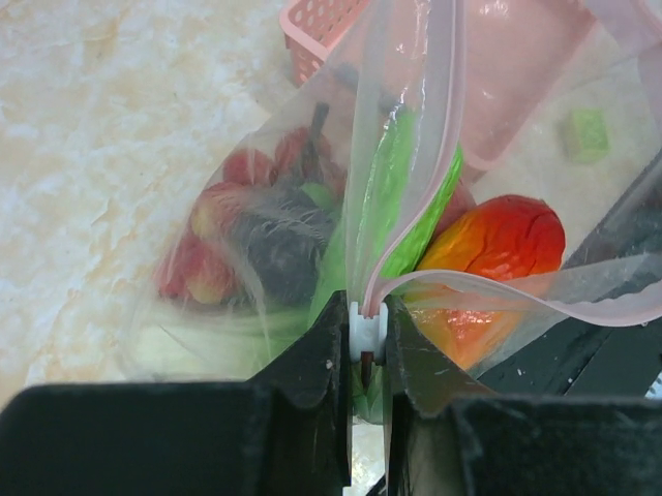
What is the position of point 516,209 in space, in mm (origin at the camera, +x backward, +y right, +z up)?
(-197, 84, 18)

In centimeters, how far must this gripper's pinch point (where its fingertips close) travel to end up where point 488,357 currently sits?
6.4

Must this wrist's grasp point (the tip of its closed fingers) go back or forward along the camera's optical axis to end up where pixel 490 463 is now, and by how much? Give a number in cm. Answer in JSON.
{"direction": "back", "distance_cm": 11.7}

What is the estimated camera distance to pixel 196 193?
39.3cm

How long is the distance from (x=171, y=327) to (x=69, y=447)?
343mm

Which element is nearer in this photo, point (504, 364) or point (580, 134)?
point (504, 364)

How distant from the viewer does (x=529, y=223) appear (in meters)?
0.19

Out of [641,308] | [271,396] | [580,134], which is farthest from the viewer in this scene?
[580,134]

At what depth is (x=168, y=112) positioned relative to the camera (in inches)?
16.35

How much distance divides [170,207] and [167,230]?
21mm

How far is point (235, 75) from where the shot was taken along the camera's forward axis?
0.43m

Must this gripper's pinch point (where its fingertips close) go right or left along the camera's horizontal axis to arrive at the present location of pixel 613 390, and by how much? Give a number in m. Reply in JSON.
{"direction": "right", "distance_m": 0.224}

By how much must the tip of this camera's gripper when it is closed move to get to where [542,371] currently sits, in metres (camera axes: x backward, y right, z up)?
(-0.210, 0.164, -0.084)

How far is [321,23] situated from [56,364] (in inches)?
13.95

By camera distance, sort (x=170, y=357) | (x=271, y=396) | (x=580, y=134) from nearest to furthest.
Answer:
(x=271, y=396) < (x=170, y=357) < (x=580, y=134)

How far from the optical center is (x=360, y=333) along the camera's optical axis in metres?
0.11

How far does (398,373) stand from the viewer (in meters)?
0.08

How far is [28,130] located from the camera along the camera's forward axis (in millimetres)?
403

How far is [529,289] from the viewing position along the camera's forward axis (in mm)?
170

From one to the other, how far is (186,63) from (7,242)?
0.709ft

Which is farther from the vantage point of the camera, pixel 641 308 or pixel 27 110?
pixel 27 110

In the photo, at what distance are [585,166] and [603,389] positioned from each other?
0.21 meters

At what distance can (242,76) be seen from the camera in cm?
43.0

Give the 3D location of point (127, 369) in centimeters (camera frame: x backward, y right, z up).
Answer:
(-34.9, -15.3, -9.2)

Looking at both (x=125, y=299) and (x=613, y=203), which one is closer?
(x=125, y=299)

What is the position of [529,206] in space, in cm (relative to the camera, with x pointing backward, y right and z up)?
(-19.9, 9.1, 1.9)

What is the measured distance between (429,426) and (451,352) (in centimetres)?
13.2
